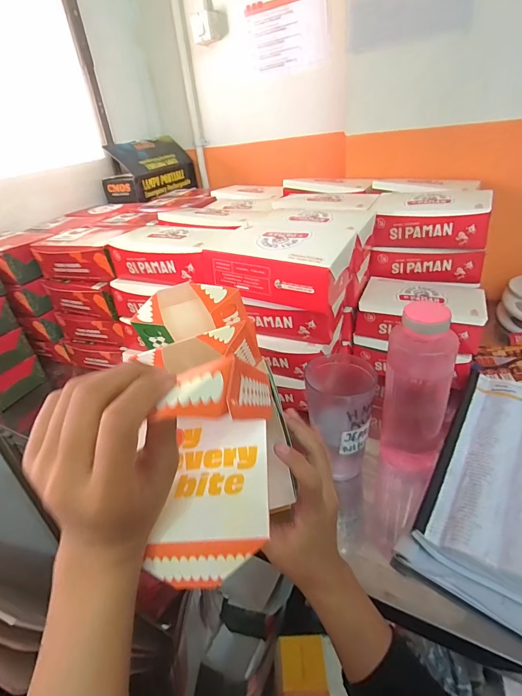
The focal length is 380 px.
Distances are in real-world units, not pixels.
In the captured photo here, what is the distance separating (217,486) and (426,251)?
536mm

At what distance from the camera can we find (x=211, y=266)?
0.503 metres

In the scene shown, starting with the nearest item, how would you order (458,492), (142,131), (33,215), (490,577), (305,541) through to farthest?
(305,541) → (490,577) → (458,492) → (33,215) → (142,131)

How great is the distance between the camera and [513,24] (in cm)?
75.3

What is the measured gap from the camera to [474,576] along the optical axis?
36.9cm

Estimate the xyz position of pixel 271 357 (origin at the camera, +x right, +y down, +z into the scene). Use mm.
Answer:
(14, 13, 553)

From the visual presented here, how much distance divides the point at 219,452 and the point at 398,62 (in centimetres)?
85.1

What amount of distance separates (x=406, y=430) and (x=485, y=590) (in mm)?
167

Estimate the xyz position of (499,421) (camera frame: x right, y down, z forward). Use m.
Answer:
(0.303, 0.093, 0.492)

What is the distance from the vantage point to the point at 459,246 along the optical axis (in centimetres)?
59.3

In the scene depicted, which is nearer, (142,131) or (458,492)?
(458,492)

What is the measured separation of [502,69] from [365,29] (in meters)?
0.311

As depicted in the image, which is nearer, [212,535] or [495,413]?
[212,535]

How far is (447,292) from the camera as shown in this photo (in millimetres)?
599

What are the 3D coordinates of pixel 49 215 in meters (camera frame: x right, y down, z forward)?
(-0.511, -0.319, 0.885)

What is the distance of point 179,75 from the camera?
1.005 m

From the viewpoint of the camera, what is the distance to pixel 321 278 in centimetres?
43.6

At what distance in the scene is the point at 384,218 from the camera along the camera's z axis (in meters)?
0.617

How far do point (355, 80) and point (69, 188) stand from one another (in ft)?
2.313

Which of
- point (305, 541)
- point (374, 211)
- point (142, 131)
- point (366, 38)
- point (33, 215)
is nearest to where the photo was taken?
point (305, 541)

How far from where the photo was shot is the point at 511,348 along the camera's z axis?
26.07 inches

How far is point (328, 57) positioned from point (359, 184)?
327mm

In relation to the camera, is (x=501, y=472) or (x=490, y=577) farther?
(x=501, y=472)
